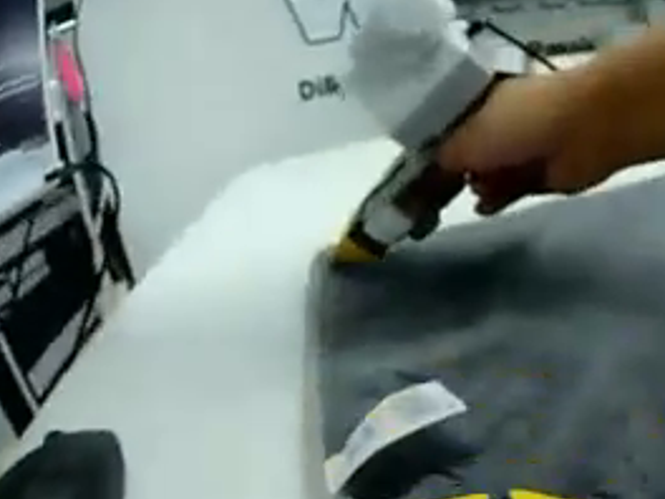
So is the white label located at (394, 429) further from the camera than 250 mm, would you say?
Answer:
No
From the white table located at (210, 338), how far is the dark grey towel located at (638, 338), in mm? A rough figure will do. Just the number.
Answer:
253
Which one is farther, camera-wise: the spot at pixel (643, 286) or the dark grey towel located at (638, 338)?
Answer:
spot at pixel (643, 286)
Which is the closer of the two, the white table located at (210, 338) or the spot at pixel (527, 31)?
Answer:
white table located at (210, 338)
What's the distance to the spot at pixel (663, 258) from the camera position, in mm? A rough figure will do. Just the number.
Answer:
266
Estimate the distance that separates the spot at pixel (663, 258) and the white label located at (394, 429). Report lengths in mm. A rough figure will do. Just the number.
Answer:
205
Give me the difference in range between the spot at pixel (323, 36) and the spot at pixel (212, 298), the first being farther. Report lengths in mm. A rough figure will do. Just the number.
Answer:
2294
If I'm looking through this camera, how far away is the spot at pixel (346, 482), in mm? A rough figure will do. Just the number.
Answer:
166
